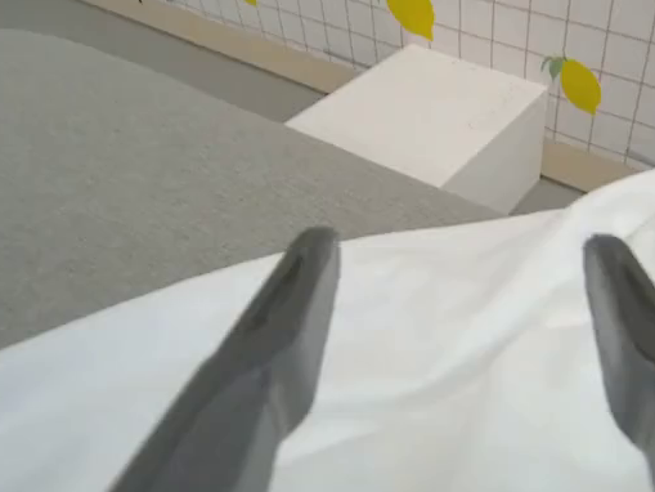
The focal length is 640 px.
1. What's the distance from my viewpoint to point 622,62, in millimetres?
Looks like 665 mm.
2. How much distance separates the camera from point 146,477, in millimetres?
Estimated at 69 mm.
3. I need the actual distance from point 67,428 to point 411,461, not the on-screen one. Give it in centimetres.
roughly 9.5 cm
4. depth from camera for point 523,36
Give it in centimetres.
73.9 cm.
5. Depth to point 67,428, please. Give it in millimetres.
Its depth is about 193 mm.
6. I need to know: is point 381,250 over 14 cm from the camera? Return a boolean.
True
